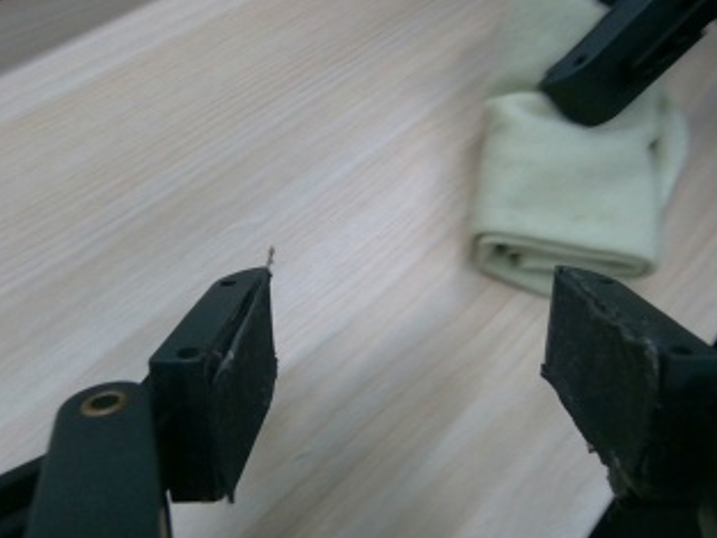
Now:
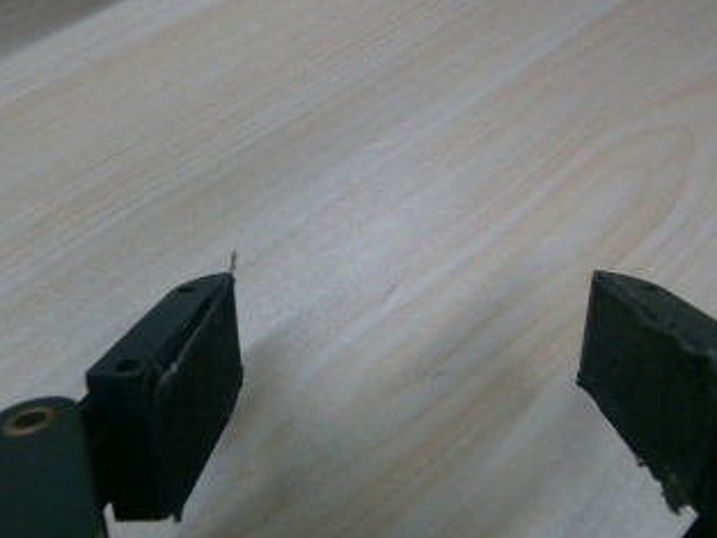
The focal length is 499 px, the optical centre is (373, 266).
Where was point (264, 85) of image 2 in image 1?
[132, 167]
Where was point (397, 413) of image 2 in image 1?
[251, 504]
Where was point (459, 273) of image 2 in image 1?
[321, 351]
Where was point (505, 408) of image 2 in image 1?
[363, 490]
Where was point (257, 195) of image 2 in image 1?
[117, 282]
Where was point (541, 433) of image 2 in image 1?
[400, 514]
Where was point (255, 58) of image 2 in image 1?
[124, 139]
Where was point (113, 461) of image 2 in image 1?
on the gripper
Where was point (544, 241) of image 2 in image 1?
[408, 313]
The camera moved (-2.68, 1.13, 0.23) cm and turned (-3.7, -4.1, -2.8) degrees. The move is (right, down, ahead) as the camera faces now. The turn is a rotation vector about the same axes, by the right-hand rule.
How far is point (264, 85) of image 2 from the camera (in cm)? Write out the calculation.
Match in image 1: (132, 167)
Lens distortion: small
Without the rotation = (132, 167) rotated by (3.7, 4.1, 2.8) degrees = (177, 126)
Disparity in x = 177 - 264 = -87 px
Pixels from centre = 177 - 373 = -196 px
Depth = (focal length * move right - pixels from centre * move ahead) / disparity = (499 * (-2.68) - (-196) * 0.23) / (-87) = (-1337.32 - (-45.08)) / (-87) = -1292.24 / (-87) = 14.9 cm
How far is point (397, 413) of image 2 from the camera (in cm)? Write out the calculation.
Match in image 1: (251, 504)
Lens distortion: small
Without the rotation = (251, 504) rotated by (3.7, 4.1, 2.8) degrees = (281, 457)
Disparity in x = 281 - 397 = -116 px
Pixels from centre = 281 - 373 = -92 px
Depth = (focal length * move right - pixels from centre * move ahead) / disparity = (499 * (-2.68) - (-92) * 0.23) / (-116) = (-1337.32 - (-21.16)) / (-116) = -1316.16 / (-116) = 11.3 cm
